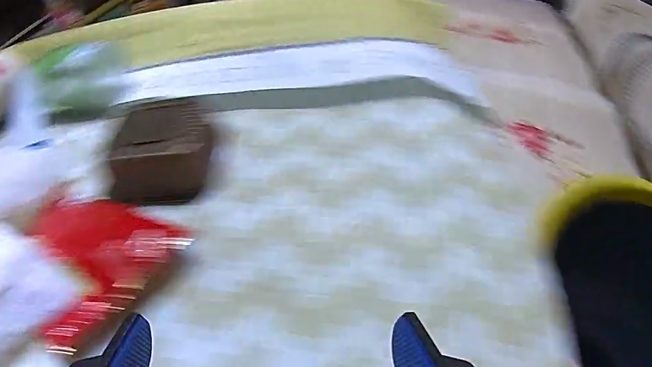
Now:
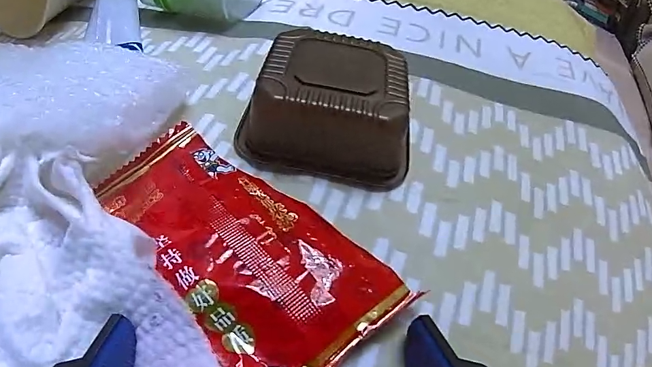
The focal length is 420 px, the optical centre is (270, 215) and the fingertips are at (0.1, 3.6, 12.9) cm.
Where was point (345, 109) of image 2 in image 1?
[156, 154]
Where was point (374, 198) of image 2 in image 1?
[189, 208]
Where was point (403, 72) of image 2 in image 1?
[198, 115]
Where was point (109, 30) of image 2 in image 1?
[22, 135]
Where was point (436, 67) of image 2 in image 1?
[260, 96]
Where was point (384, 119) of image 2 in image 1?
[185, 153]
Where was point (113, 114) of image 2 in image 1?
[18, 195]
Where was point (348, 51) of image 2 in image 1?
[166, 111]
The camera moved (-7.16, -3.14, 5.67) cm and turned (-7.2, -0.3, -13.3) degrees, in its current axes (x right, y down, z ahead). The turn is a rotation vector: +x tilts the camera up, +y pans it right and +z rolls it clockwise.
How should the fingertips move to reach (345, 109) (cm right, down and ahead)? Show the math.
Same point in image 1: (156, 154)
Lens distortion: small
With the camera's turn undone = (156, 154) rotated by (7.2, 0.3, 13.3) degrees = (179, 74)
Shift in x = 179 − 345 = -166 px
Pixels from centre = 179 − 270 = -91 px
Depth = (focal length × move right − pixels from centre × move ahead) / shift = (420 × (-7.16) − (-91) × 5.67) / (-166) = (-3007.2 − (-515.97)) / (-166) = -2491.23 / (-166) = 15.0 cm
Right of the camera ≈ 2.8 cm
Down from the camera ≈ -3.9 cm
From the fingertips = (right, down, depth) − fingertips = (2.8, -3.9, 15.0) − (0.1, 3.6, 12.9) = (2.7, -7.5, 2.1) cm
If I closed now, would that point be between the fingertips? no
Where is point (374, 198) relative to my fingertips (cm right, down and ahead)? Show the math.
Same point in image 1: (189, 208)
Lens distortion: small
With the camera's turn undone = (189, 208) rotated by (7.2, 0.3, 13.3) degrees = (200, 137)
Shift in x = 200 − 374 = -174 px
Pixels from centre = 200 − 270 = -70 px
Depth = (focal length × move right − pixels from centre × move ahead) / shift = (420 × (-7.16) − (-70) × 5.67) / (-174) = (-3007.2 − (-396.9)) / (-174) = -2610.3 / (-174) = 15.0 cm
Right of the camera = (x − centre x) × depth / focal length = (374 − 270) × 15.0 / 420 = 3.7 cm
Down from the camera = (y − centre y) × depth / focal length = (198 − 215) × 15.0 / 420 = -0.6 cm
From the fingertips = (right, down, depth) − fingertips = (3.7, -0.6, 15.0) − (0.1, 3.6, 12.9) = (3.6, -4.2, 2.1) cm
If I closed now, would that point be between the fingertips? no
